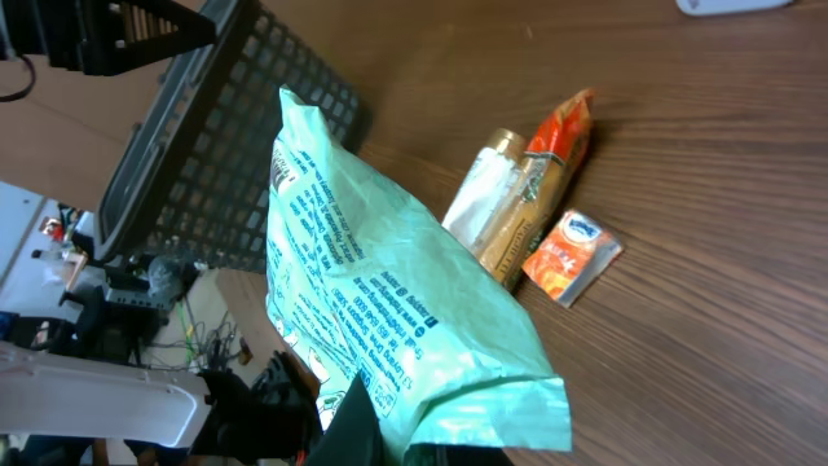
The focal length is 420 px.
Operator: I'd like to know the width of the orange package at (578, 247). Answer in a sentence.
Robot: Width-wise, the orange package at (578, 247) comes in at 7.3cm.
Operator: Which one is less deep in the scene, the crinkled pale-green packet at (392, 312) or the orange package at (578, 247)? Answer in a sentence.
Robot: Of the crinkled pale-green packet at (392, 312) and the orange package at (578, 247), the shallower in depth is the crinkled pale-green packet.
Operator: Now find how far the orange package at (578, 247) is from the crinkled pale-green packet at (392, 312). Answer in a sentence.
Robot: As the crow flies, the crinkled pale-green packet at (392, 312) to the orange package at (578, 247) is 32.1cm.
